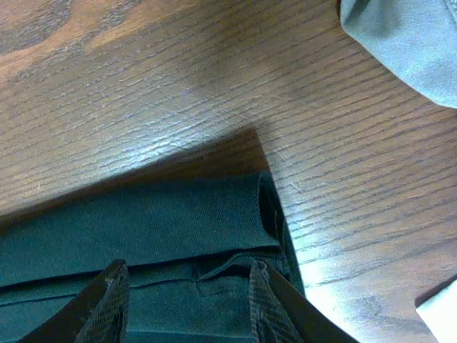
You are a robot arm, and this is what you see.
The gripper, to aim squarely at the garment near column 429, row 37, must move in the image up.
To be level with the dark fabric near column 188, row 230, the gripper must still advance 6.0 cm.
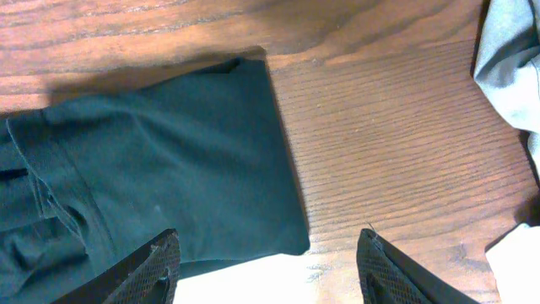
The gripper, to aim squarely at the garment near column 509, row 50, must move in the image up.
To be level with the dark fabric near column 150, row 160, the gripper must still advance 12.4 cm.
